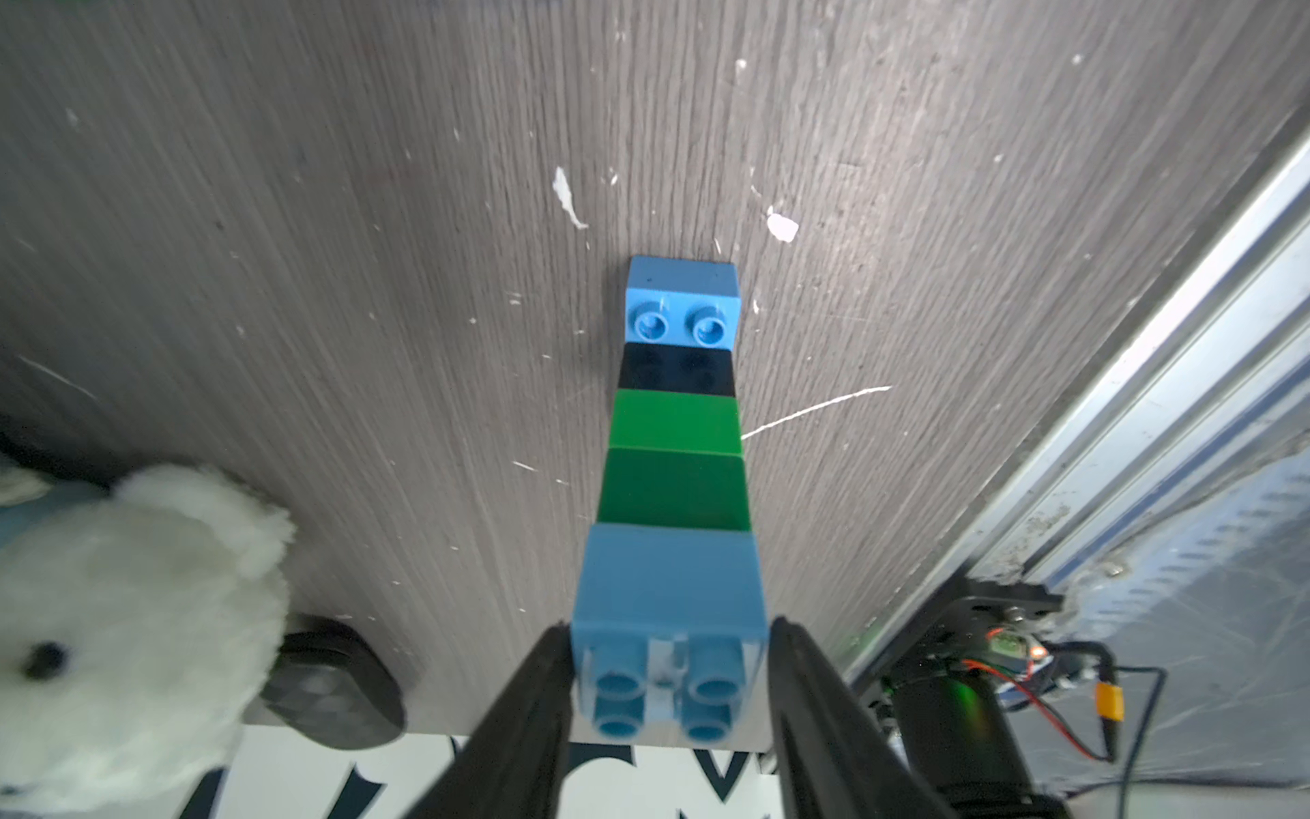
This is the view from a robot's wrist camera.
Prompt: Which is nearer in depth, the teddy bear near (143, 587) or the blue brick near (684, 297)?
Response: blue brick

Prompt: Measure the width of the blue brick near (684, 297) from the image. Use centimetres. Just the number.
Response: 3

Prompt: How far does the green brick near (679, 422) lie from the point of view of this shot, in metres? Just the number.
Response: 0.11

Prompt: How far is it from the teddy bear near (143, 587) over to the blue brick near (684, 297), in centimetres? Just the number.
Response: 24

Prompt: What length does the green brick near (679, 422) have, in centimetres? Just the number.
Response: 3

